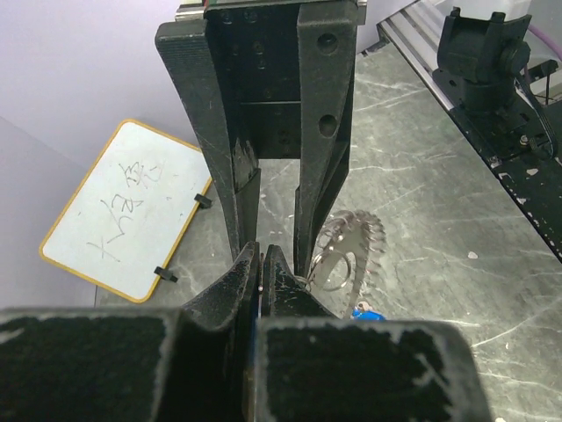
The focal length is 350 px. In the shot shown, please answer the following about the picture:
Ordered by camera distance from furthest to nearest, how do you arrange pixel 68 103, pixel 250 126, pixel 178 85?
pixel 68 103 → pixel 250 126 → pixel 178 85

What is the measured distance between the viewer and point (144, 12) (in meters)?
0.568

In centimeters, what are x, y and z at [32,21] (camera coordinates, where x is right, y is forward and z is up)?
(-39.8, 54.7, 30.8)

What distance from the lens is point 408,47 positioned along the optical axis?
60.7cm

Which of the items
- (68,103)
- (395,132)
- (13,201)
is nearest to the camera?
(395,132)

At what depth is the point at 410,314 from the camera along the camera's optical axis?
1.348 ft

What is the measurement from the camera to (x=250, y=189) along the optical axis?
187mm

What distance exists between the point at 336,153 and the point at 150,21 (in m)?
0.556

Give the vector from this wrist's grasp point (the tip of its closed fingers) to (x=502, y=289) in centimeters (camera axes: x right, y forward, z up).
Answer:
(24.7, 23.0, -6.6)

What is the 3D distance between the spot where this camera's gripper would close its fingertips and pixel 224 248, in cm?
45.0

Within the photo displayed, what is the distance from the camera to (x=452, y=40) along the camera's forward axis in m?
0.397

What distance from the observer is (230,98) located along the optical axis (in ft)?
0.529

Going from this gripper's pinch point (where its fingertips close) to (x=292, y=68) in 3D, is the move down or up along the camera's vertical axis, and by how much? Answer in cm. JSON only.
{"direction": "up", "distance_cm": 8.5}

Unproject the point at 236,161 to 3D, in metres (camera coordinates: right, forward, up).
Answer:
(-0.021, 0.168, 0.025)

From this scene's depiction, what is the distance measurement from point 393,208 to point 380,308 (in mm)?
140

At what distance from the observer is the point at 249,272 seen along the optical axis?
110 millimetres

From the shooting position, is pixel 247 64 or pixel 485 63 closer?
pixel 247 64

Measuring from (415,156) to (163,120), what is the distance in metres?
0.523

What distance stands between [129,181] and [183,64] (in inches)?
21.56

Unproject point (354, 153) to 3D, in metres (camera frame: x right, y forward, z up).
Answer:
(0.120, 0.557, 0.097)

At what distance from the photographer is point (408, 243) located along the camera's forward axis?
0.450 m

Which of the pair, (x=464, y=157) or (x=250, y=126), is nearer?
(x=250, y=126)

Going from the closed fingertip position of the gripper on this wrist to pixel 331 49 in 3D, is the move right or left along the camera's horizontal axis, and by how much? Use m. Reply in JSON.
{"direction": "right", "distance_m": 0.018}

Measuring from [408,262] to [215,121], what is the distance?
0.359m

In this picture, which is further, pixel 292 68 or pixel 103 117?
pixel 103 117

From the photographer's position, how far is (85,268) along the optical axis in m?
0.586

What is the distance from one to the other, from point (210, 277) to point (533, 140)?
1.562ft
